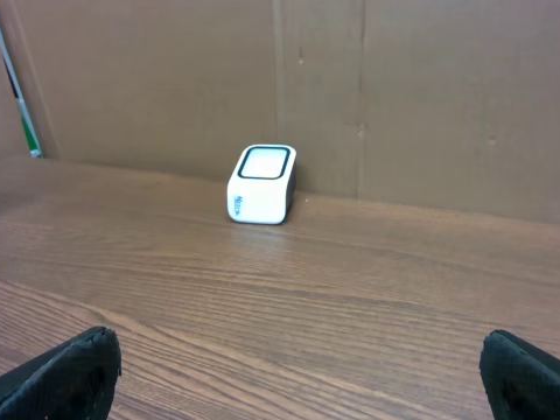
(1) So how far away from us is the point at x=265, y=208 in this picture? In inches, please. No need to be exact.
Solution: 22 in
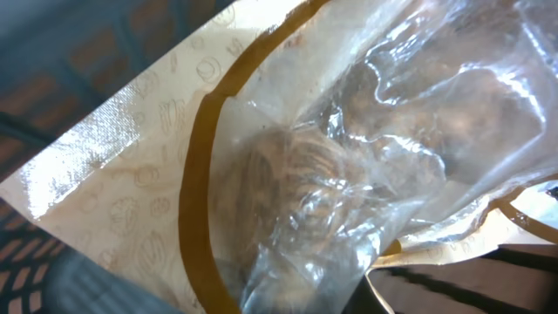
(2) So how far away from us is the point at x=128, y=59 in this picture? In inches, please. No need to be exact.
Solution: 7 in
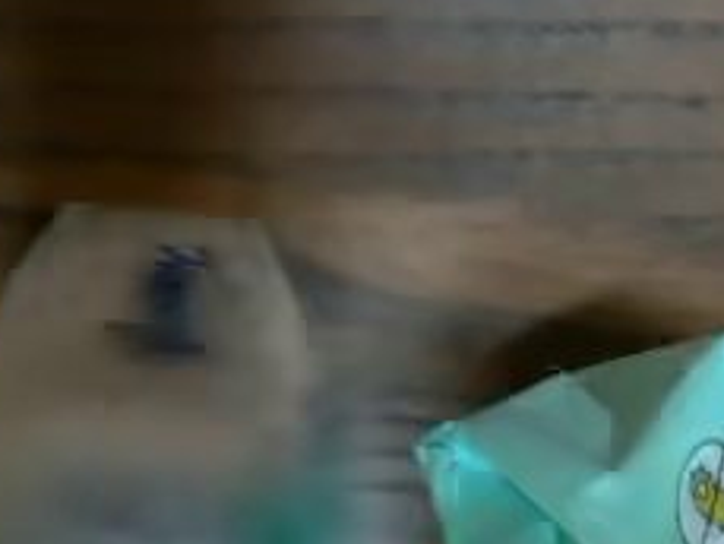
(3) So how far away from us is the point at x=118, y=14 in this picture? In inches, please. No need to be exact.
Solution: 4 in
